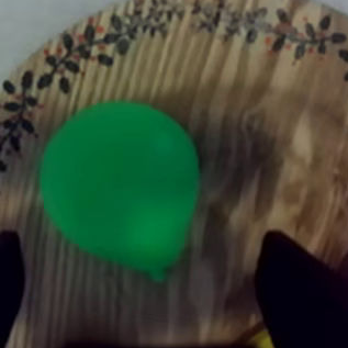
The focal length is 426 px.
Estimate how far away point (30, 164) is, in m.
0.218
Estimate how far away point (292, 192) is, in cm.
21.8
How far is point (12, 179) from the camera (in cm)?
21.9
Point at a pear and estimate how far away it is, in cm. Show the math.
Location: (120, 194)
Opposite edges: (44, 150), (194, 209)
Apparent size = sqrt((194 - 44)^2 + (209 - 150)^2) = 161 px
Actual size: about 6.7 cm
Distance = focal length * actual size / apparent size = 426 * 6.7 / 161 = 17.7 cm
